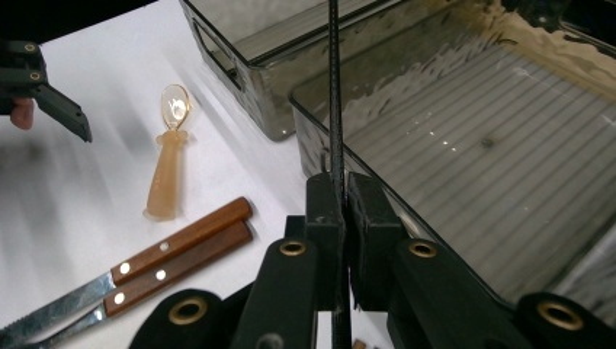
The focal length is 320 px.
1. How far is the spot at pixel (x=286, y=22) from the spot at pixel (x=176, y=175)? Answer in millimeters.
It's about 218 millimeters.
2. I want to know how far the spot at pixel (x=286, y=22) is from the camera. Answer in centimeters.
About 35.5 centimeters.
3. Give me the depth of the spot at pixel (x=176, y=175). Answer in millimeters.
About 248 millimeters from the camera.
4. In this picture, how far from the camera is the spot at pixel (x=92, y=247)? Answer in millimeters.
Roughly 224 millimeters.
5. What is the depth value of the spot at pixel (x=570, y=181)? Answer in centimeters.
I'd estimate 22.3 centimeters.
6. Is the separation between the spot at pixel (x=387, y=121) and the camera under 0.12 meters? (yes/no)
No
